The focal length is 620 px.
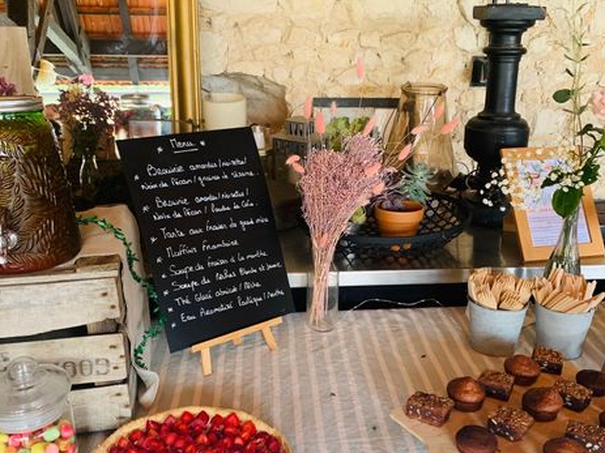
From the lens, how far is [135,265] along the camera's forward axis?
47.0 inches

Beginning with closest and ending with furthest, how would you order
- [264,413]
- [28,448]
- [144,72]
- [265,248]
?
[28,448] → [264,413] → [265,248] → [144,72]

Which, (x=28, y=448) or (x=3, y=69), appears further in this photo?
(x=3, y=69)

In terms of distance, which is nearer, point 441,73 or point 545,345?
point 545,345

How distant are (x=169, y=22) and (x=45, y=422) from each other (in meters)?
1.29

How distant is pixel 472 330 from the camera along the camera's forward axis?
123 centimetres

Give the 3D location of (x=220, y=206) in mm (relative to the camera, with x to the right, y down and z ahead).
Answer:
(-155, -37, 1186)

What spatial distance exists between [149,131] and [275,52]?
491 mm

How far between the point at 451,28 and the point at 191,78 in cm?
85

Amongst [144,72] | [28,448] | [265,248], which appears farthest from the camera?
[144,72]

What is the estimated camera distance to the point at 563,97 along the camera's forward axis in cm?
121

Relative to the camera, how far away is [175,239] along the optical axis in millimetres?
1128

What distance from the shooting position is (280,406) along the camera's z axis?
1.06 metres

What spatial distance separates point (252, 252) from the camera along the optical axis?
3.98 ft

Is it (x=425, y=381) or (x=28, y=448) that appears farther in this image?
(x=425, y=381)

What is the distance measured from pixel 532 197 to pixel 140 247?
3.04 feet

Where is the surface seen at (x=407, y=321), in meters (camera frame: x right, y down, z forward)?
(0.23, 0.21, 1.36)

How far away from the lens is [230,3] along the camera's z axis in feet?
6.31

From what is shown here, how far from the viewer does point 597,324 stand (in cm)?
134

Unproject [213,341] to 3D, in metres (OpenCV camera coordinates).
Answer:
(-0.16, 0.21, 1.15)

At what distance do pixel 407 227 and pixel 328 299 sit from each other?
0.29 meters

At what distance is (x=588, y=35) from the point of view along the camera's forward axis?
2.03 metres

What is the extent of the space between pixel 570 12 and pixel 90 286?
1.75m
